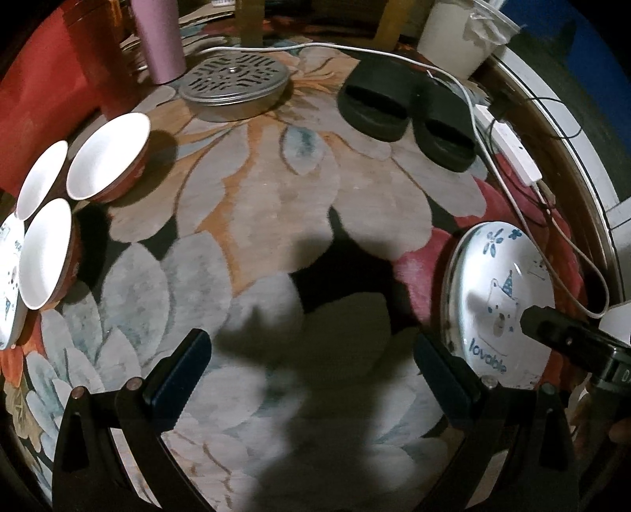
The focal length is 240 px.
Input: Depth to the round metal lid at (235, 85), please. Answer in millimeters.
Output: 208
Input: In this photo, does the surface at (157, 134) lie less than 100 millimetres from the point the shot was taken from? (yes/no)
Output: no
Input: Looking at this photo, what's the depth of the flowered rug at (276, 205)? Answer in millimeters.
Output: 212
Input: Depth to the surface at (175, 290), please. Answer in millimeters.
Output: 177
